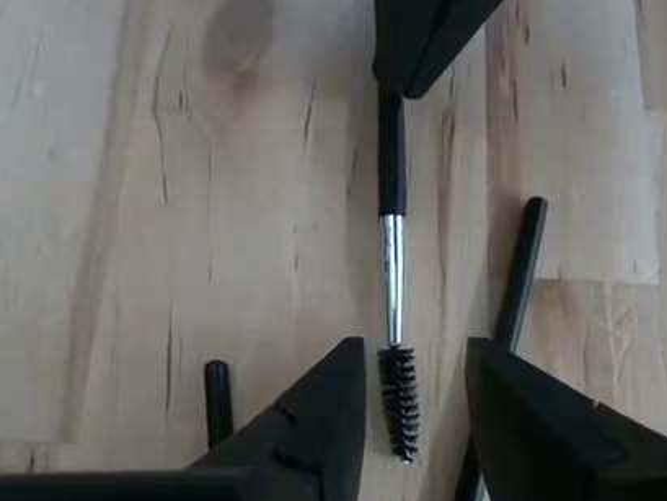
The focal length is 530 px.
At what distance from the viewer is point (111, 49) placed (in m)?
0.138

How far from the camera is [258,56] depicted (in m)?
0.139

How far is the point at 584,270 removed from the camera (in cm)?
12.5

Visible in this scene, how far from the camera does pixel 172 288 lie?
122mm

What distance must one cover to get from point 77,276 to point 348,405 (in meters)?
0.076

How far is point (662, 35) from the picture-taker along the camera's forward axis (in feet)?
0.476

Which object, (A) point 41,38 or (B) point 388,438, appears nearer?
(B) point 388,438

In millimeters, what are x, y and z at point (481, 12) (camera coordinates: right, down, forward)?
(36, -58, 127)

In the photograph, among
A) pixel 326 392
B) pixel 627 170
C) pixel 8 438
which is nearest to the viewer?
pixel 326 392

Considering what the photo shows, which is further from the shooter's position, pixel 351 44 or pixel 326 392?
pixel 351 44

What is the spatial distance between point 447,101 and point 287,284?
6.3 centimetres

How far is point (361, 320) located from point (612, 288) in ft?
0.204

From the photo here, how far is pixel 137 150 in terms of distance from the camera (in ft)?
0.430

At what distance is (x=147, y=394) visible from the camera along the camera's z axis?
0.379 ft

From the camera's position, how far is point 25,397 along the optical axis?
11.5cm

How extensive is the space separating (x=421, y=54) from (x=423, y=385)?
0.261ft

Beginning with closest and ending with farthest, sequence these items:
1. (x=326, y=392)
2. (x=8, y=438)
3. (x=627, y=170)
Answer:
1. (x=326, y=392)
2. (x=8, y=438)
3. (x=627, y=170)

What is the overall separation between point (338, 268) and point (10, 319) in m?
0.072

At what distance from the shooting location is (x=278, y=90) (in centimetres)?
13.6

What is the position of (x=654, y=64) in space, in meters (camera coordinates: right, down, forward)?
(0.090, -0.052, 0.142)

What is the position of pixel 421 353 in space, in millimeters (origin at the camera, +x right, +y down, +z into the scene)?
(20, 23, 119)

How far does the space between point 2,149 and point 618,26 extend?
164 mm

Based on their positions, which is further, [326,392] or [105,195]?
[105,195]
